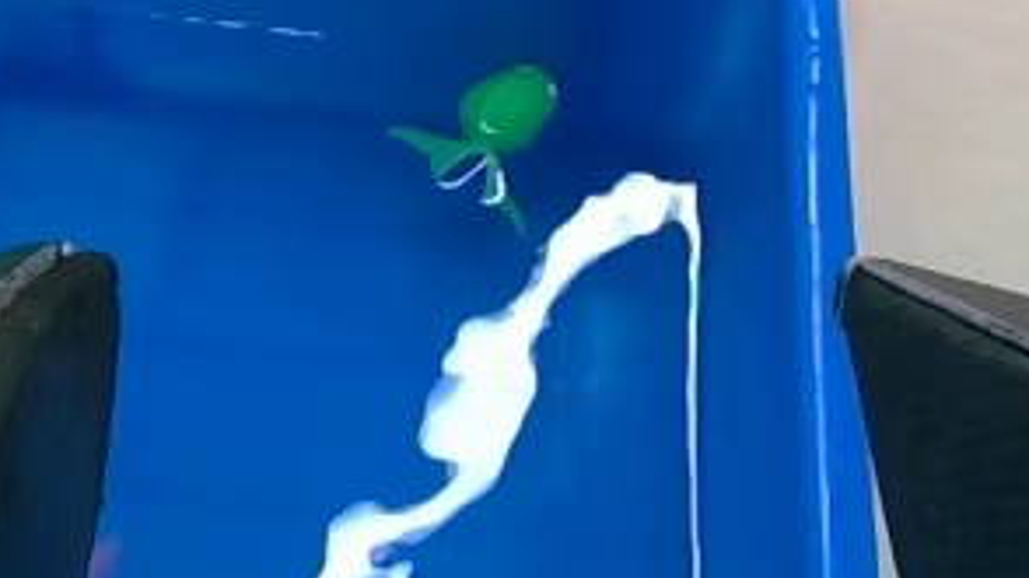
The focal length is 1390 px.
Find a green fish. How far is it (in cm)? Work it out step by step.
Pixel: (512, 103)
Opposite edges: (451, 188), (523, 68)
Span in the image = sqrt((523 - 451)**2 + (188 - 68)**2) = 140 px
Actual span ~ 3.0 cm
Depth = focal length * actual span / span in the image = 1390 * 3.0 / 140 = 29.8 cm
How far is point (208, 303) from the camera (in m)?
0.28
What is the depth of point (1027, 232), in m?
0.32
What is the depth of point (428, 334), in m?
0.27
